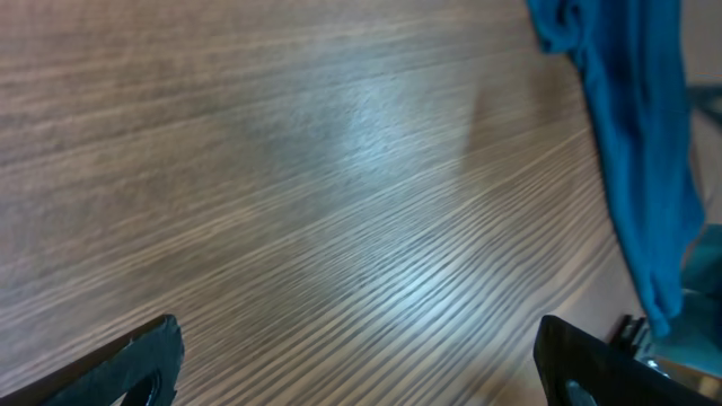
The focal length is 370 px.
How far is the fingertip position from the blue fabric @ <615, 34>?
415 mm
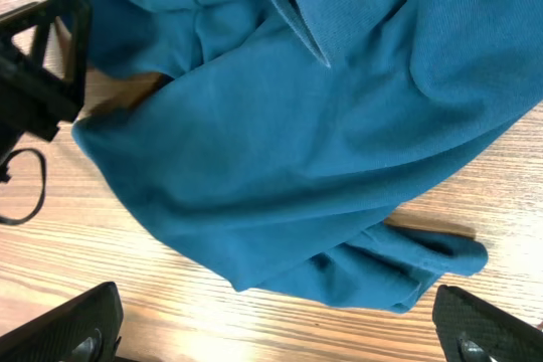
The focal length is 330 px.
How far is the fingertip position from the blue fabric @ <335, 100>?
165 mm
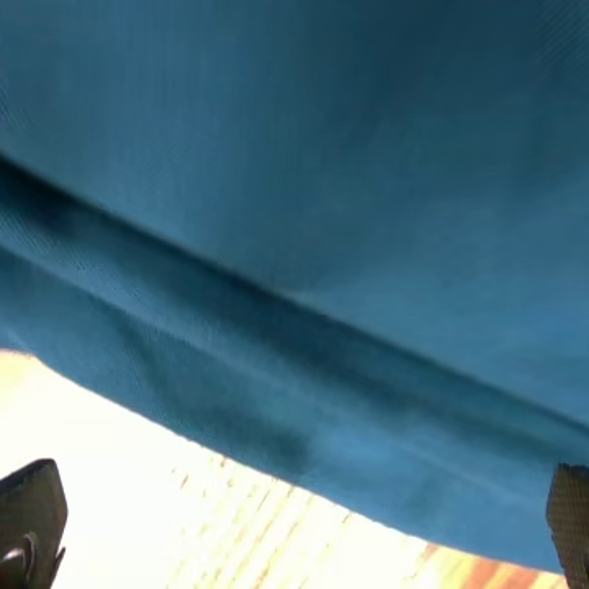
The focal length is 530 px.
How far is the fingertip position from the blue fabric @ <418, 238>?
72 mm
